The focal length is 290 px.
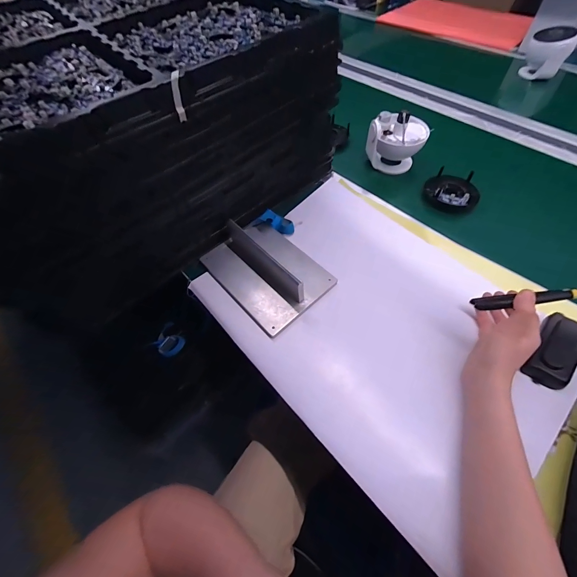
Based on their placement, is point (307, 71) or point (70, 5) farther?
point (70, 5)

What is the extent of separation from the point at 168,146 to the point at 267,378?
0.333 meters

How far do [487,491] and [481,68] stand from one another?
1.529 m

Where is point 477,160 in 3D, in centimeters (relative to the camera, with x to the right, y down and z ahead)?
(50.5, -34.6, 73.5)

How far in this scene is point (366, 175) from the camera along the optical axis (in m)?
0.644

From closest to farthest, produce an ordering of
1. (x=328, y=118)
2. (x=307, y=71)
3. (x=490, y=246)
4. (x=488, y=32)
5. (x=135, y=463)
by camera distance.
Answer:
(x=307, y=71), (x=328, y=118), (x=135, y=463), (x=490, y=246), (x=488, y=32)

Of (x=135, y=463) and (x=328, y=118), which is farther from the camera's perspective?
(x=135, y=463)

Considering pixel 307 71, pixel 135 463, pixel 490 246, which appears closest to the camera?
pixel 307 71

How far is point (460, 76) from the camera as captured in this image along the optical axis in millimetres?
1176

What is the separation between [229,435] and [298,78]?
0.760 meters

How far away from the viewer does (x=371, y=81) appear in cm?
83.6

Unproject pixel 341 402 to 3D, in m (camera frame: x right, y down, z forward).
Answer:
(0.077, 0.161, 0.413)

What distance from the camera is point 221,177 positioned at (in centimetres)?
43.7

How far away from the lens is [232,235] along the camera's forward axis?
1.689 ft

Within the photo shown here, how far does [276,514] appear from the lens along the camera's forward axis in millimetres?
472

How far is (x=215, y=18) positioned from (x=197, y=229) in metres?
0.349

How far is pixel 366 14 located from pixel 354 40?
0.243 metres

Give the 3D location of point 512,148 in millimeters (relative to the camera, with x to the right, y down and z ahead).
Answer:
(555, -349, 677)

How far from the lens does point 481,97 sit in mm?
1183

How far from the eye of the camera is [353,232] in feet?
1.743

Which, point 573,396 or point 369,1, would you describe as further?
point 369,1

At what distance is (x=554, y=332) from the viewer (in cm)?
37.1

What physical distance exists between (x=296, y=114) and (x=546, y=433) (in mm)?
553
